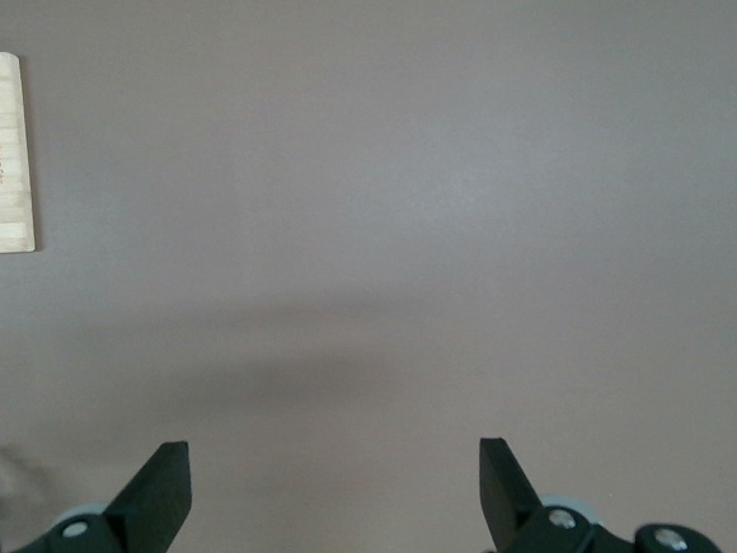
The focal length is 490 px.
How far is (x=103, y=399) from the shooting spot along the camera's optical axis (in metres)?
0.624

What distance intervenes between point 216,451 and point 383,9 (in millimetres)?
579

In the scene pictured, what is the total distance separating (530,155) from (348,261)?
250 mm

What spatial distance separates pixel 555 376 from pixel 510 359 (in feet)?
0.197

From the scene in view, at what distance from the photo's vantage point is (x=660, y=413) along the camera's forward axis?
1.964 feet

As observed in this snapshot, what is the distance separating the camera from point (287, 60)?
0.581m

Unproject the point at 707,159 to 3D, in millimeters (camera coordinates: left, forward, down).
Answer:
(-399, 572, -138)

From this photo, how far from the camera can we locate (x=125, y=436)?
0.627 meters

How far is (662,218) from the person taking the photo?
0.580 meters

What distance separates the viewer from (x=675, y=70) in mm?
565

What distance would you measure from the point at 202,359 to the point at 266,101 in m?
0.326

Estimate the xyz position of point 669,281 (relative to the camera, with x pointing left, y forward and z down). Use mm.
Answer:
(-360, 585, 6)

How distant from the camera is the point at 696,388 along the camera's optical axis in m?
0.594

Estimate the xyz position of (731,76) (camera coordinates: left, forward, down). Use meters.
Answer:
(-0.422, 0.563, -0.232)

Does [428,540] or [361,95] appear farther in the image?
[428,540]

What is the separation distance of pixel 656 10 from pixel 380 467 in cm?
63.6

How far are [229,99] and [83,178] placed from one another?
0.207 m

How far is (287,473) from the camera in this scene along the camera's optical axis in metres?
0.623

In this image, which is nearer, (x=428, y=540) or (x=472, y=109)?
(x=472, y=109)

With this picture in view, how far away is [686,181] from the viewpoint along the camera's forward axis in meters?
0.575
